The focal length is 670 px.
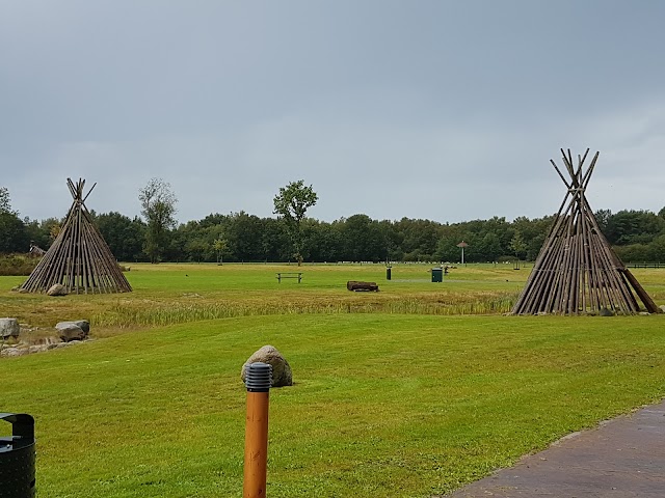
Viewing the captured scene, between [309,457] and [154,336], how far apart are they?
1443 cm

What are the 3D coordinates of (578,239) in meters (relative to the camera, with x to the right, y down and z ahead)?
(9.71, -0.39, 26.30)

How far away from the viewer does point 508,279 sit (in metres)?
57.6

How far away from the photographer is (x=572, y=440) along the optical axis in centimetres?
755

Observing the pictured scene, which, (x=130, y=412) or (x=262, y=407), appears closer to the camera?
(x=262, y=407)

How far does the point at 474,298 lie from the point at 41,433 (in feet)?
92.4

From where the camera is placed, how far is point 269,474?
6.36 m

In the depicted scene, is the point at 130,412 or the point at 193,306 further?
the point at 193,306

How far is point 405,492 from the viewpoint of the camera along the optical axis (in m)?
5.70

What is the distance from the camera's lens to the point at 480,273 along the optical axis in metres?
72.3

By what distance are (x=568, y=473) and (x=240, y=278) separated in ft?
169

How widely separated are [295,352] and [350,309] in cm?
1299

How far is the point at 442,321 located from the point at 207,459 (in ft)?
52.9

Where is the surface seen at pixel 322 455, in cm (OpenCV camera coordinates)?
(-10, 218, 700)

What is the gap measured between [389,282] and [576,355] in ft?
121

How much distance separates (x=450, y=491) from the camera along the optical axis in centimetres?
573

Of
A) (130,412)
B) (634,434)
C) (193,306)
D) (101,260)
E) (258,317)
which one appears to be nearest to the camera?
(634,434)

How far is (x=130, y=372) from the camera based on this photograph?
14.5 m

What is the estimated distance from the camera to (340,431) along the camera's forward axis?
8227 millimetres

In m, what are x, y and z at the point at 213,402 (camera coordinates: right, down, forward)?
(-1.97, 2.53, 11.00)

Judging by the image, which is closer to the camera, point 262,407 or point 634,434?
point 262,407

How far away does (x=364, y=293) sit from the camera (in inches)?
1507

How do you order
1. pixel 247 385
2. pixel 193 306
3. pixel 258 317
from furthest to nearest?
1. pixel 193 306
2. pixel 258 317
3. pixel 247 385
